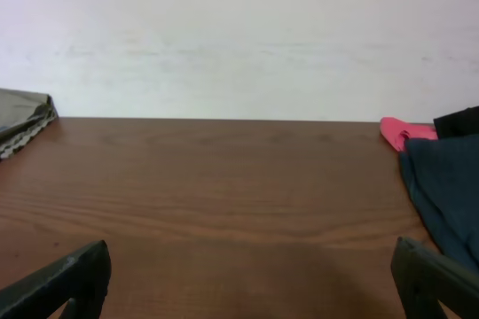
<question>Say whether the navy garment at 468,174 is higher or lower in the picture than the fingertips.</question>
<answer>higher</answer>
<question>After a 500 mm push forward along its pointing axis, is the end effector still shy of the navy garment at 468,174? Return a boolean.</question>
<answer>false</answer>
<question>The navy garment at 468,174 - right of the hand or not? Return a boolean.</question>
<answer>true</answer>
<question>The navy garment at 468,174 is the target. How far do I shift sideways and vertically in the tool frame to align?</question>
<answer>right 283 mm, down 100 mm</answer>
